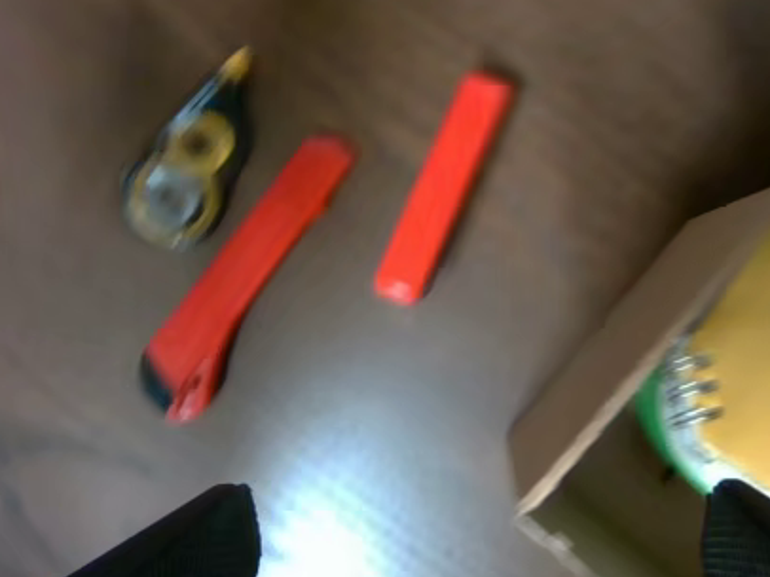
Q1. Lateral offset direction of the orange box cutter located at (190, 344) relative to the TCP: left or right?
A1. left

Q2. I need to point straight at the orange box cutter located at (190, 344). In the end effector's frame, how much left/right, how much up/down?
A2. left by 13.1 cm and down by 6.1 cm

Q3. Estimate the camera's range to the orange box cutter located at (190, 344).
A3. 27.6 cm

